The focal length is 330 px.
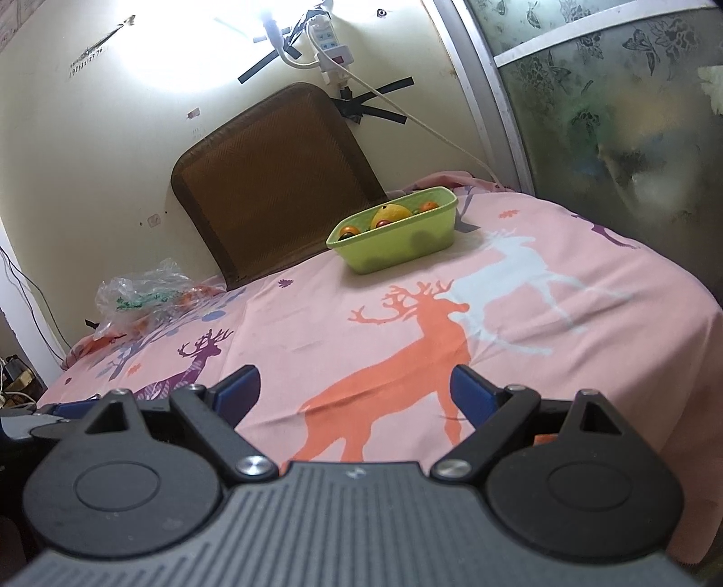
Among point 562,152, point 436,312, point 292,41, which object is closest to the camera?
point 436,312

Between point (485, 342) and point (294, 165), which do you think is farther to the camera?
point (294, 165)

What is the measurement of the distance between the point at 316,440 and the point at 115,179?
0.781m

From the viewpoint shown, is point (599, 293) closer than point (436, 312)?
Yes

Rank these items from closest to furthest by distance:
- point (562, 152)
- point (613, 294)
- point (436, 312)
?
point (613, 294) → point (436, 312) → point (562, 152)

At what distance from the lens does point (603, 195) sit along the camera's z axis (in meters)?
0.423

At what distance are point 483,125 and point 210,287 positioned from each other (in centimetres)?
69.4

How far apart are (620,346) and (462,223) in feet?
1.053

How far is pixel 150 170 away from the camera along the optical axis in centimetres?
64.0

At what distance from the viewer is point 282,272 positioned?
604 millimetres

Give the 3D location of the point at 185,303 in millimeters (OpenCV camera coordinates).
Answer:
(-362, 31, 669)

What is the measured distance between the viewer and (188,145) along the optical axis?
629 millimetres

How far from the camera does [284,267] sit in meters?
0.651

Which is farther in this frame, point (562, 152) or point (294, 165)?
point (294, 165)

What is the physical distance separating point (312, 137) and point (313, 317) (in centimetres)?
42.2

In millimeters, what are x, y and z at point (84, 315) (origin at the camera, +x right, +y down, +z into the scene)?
(-779, 77, 752)

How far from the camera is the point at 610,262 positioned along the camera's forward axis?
237 millimetres

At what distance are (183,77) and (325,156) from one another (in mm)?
385

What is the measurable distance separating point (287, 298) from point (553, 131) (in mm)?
538

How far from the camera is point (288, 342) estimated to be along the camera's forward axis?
0.346 meters

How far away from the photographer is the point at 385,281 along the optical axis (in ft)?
1.262

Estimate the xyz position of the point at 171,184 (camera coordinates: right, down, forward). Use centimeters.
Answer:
(-40.9, -23.6, 65.7)

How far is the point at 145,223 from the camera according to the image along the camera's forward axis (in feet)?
2.239
